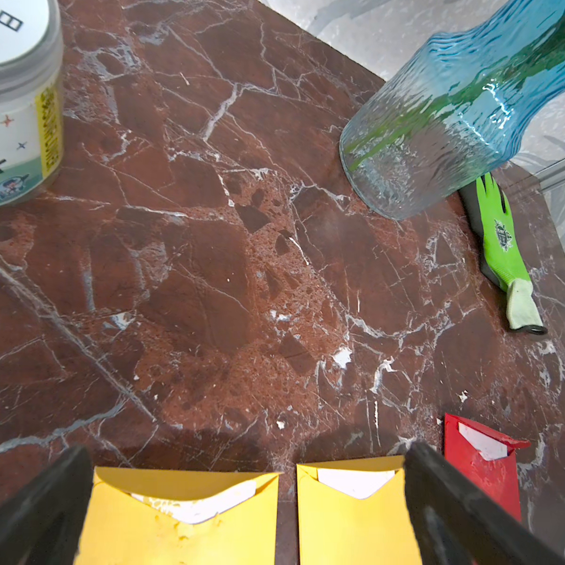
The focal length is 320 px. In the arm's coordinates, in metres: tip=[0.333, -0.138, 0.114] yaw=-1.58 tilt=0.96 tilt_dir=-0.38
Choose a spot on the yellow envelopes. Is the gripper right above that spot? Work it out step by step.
Yellow envelopes: at (183, 518)
Where the gripper would land: (162, 444)
Gap right in the image ~ 0.014 m
Gap up in the image ~ -0.034 m
Image right, in the arm's axes = (cos(yaw), sin(yaw)) = (cos(-1.58), sin(-1.58)) = (-0.009, -1.000)
Image up, in the arm's axes = (-sin(yaw), cos(yaw)) = (1.000, -0.009)
Move = gap right * image right + gap up * image up = 0.014 * (-0.009, -1.000) + (-0.034) * (1.000, -0.009) = (-0.034, -0.014) m
New position = tip + move = (0.333, -0.138) + (-0.034, -0.014) = (0.299, -0.152) m
Distance to move = sqrt((-0.034)**2 + (-0.014)**2) = 0.037 m
Lined up (within 0.02 m)? 0.037 >= 0.02, so no
